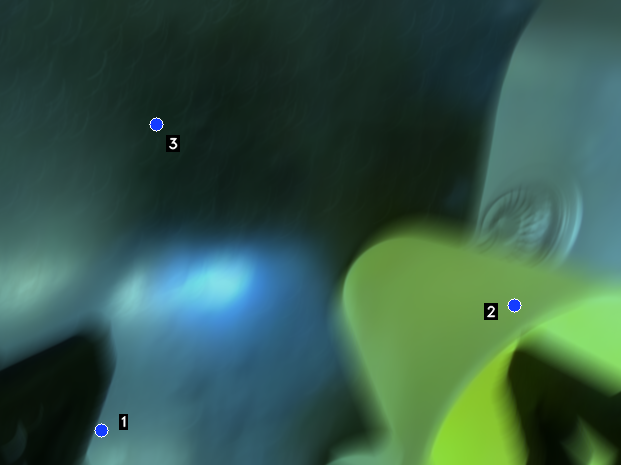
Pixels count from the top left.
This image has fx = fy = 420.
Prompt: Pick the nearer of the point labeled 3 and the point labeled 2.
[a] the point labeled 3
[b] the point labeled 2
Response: b

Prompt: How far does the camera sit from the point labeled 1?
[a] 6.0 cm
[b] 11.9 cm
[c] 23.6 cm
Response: a

